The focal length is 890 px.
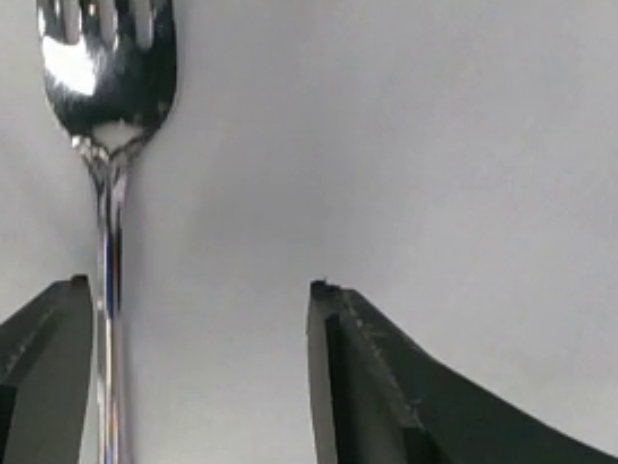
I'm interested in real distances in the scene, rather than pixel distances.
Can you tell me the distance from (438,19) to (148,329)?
8.5 cm

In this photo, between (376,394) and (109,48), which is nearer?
(376,394)

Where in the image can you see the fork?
(100,91)

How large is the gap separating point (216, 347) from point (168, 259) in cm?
2.1

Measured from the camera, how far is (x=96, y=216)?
177 millimetres

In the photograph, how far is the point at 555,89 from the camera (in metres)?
0.179

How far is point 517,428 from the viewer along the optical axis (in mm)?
88

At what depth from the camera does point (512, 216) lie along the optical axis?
185 millimetres

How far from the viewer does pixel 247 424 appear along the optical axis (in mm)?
190

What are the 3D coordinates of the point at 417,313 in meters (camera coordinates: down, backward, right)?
(0.017, -0.188, 0.022)

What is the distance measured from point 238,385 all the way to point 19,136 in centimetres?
6.9

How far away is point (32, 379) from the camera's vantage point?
98 millimetres

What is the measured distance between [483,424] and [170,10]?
110 millimetres

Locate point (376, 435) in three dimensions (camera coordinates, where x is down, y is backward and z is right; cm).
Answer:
(2.2, -9.6, 0.7)

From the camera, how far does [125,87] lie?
0.171 meters

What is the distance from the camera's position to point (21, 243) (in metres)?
0.176

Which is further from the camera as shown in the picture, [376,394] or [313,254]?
[313,254]
